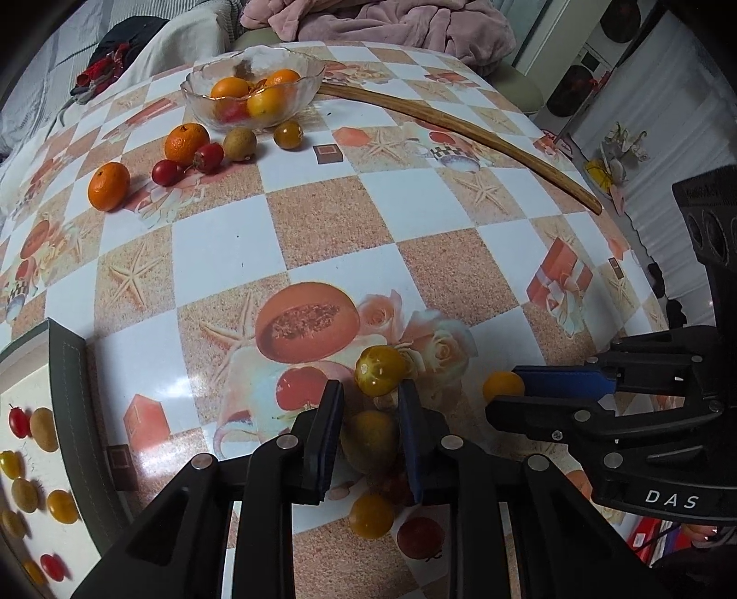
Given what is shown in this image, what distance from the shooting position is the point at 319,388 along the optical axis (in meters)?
0.129

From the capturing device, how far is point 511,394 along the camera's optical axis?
123 mm

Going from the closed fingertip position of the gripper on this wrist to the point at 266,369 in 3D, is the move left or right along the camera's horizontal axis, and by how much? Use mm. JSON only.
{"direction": "left", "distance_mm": 50}

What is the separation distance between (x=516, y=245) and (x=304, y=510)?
0.218 m

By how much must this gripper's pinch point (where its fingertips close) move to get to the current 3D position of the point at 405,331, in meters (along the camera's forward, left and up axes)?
(0.018, -0.018, 0.026)

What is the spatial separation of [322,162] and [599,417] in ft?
0.723

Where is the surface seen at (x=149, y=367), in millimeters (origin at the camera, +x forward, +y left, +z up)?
(113, 115, -28)

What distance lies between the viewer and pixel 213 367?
0.121 m

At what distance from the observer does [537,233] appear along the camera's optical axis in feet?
0.667

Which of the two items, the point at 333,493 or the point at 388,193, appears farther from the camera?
the point at 388,193

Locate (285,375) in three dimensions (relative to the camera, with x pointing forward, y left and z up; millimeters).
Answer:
(128, 40, -29)

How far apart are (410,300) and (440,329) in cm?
2.3

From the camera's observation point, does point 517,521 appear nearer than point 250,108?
Yes

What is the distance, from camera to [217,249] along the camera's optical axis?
5.67 inches

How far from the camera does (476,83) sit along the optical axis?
0.321 metres

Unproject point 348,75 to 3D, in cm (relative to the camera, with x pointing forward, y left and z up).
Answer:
(25.4, 2.8, 29.2)

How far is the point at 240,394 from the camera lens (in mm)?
120

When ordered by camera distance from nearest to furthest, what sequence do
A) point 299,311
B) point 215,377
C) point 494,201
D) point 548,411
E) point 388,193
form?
point 548,411, point 215,377, point 299,311, point 388,193, point 494,201

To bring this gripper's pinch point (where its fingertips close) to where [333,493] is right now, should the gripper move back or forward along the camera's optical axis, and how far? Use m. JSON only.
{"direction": "back", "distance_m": 0.018}

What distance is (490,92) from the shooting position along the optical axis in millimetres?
317

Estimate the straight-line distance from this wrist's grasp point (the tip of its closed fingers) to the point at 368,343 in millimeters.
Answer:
24

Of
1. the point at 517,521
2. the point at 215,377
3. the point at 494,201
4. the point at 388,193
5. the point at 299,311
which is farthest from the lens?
the point at 494,201

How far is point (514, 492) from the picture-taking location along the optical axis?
63 millimetres

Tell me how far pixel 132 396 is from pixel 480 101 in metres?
0.478

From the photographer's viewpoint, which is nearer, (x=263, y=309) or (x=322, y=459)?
(x=322, y=459)

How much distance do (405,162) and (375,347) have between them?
0.156m

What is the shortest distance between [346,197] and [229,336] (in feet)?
0.370
